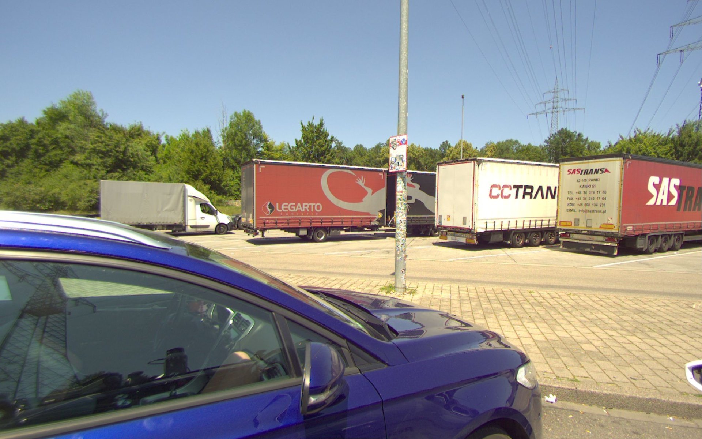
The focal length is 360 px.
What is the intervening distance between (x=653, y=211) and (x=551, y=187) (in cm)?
427

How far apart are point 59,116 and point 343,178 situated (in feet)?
149

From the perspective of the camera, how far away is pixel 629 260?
43.0 ft

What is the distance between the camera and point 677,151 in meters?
35.8

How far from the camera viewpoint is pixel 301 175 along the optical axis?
18453 millimetres

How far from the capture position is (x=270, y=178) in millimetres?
17623

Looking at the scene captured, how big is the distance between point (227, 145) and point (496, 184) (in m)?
33.1

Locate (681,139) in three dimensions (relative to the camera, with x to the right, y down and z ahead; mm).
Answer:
(32616, -7849, 35826)

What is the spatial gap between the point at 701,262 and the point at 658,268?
283 centimetres

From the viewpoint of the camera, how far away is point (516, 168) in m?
17.2

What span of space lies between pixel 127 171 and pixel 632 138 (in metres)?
52.7

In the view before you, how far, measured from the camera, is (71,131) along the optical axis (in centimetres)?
4048

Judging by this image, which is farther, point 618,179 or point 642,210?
point 642,210

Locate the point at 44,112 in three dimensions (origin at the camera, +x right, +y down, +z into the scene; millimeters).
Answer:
(-36696, -12495, 42725)

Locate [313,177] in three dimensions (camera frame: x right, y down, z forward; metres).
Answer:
(-2.10, -2.21, 18.77)

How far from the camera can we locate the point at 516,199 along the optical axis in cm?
1723

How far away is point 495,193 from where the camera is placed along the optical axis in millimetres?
16512

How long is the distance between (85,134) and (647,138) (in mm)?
60574

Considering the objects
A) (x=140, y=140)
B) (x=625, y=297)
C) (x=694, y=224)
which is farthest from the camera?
(x=140, y=140)

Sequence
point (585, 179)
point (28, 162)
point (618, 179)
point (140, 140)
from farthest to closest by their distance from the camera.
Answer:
point (140, 140) > point (28, 162) > point (585, 179) > point (618, 179)

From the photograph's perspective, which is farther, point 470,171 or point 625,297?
point 470,171

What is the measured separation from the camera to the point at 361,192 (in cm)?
2038

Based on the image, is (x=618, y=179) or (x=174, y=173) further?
(x=174, y=173)
